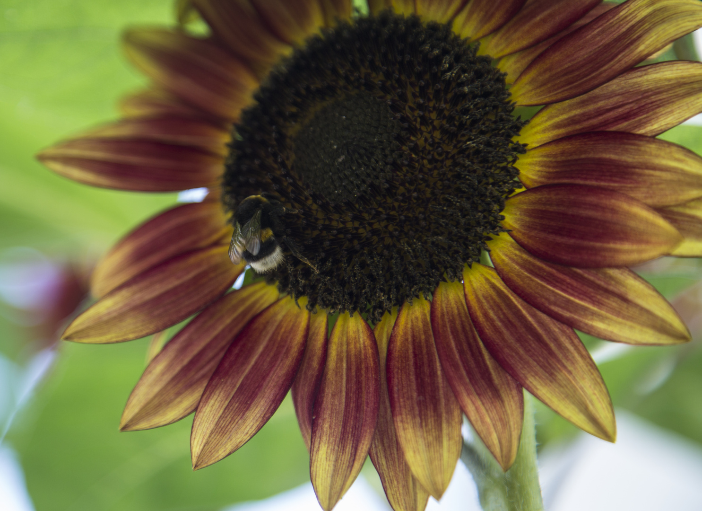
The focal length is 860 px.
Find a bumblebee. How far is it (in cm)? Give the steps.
Location: (260, 234)
Endpoints: (250, 195), (269, 270)
Apparent span = sqrt((269 - 250)^2 + (270 - 195)^2) = 77 px
Actual span ≈ 1.7 cm
Depth = focal length * actual span / apparent span = 860 * 1.7 / 77 = 19.0 cm
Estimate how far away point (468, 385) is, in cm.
15.9
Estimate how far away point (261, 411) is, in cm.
17.0
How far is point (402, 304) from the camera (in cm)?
17.5
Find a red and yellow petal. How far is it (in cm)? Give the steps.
Location: (422, 399)
Endpoints: (406, 302), (438, 497)
Apparent span = sqrt((438 - 406)^2 + (497 - 302)^2) = 198 px
Actual span ≈ 3.7 cm
Depth = focal length * actual span / apparent span = 860 * 3.7 / 198 = 16.1 cm
